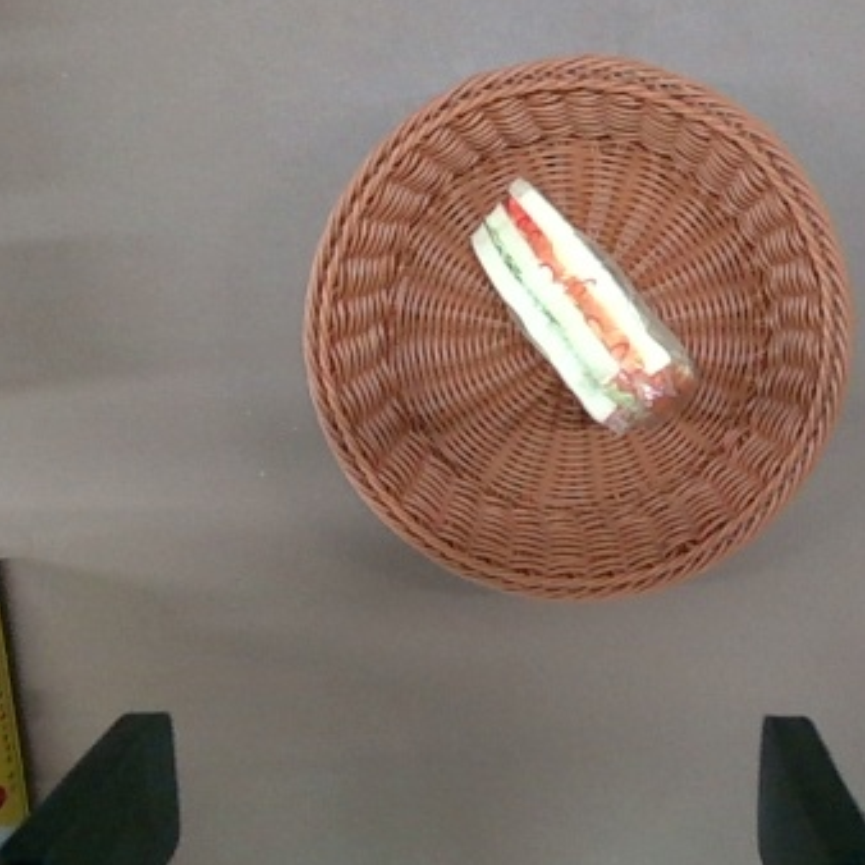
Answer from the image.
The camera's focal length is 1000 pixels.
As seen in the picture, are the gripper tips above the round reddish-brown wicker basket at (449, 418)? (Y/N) N.
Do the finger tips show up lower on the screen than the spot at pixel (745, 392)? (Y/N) Y.
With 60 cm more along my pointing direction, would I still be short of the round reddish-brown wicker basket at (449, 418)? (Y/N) N.
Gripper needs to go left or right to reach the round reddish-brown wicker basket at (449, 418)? left
